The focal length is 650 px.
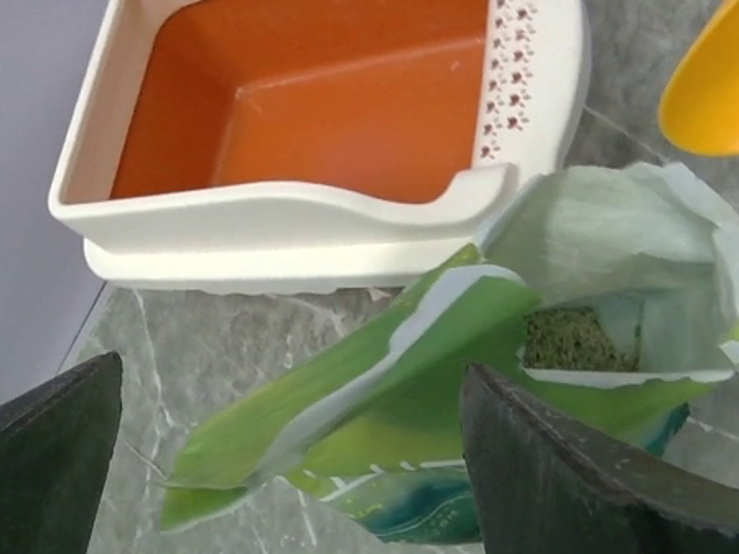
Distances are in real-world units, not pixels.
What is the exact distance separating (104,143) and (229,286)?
182 millimetres

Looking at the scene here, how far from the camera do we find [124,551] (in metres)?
0.538

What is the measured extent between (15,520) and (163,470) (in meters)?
0.492

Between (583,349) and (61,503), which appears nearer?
(61,503)

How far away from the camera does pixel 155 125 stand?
583 mm

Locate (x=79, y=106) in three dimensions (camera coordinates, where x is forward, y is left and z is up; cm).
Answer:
(49.9, 23.1, 13.7)

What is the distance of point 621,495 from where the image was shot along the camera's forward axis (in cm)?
7.8

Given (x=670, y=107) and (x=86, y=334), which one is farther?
(x=86, y=334)

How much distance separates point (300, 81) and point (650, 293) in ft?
1.423

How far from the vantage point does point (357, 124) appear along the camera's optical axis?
58.7cm

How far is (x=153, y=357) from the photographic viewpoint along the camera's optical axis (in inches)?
23.66

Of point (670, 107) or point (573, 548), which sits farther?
point (670, 107)

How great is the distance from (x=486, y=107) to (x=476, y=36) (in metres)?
0.173

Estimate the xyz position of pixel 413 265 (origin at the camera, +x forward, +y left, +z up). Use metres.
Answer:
(0.387, -0.026, 0.007)

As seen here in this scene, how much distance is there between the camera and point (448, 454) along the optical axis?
0.241m

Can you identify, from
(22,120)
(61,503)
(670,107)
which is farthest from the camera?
(22,120)

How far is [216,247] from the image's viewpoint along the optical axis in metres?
0.448

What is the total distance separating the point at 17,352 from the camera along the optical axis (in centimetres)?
61.9

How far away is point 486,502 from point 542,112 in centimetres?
30.5

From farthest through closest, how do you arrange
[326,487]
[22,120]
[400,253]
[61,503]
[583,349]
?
[22,120] > [400,253] > [583,349] > [326,487] > [61,503]

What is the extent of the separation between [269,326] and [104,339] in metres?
0.202

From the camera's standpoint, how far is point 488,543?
0.129 m

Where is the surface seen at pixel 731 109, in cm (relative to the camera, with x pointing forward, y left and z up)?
(21.4, -11.4, 5.3)
